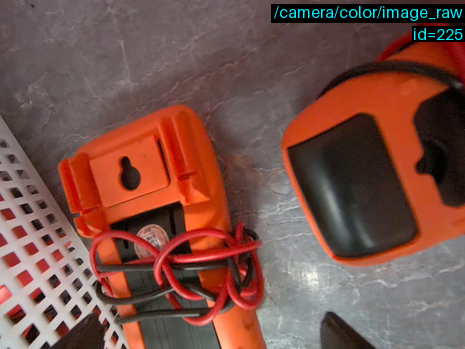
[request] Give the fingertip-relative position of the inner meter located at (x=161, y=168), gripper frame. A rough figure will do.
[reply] 0.02m left, then 0.05m up, then 0.04m forward
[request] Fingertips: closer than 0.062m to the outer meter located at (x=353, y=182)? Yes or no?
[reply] no
